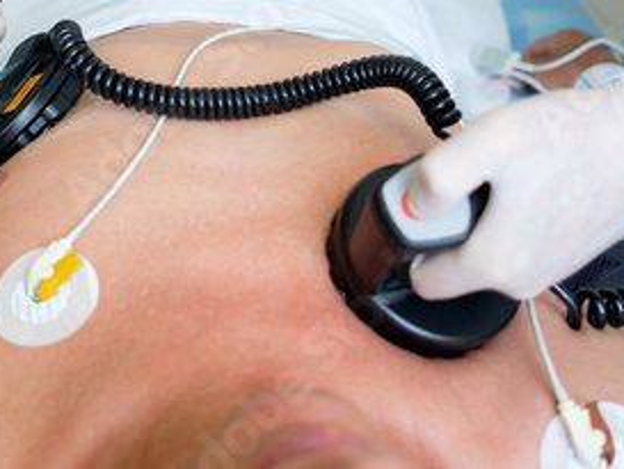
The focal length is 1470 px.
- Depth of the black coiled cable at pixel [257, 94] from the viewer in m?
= 0.972
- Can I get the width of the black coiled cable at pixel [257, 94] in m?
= 0.021
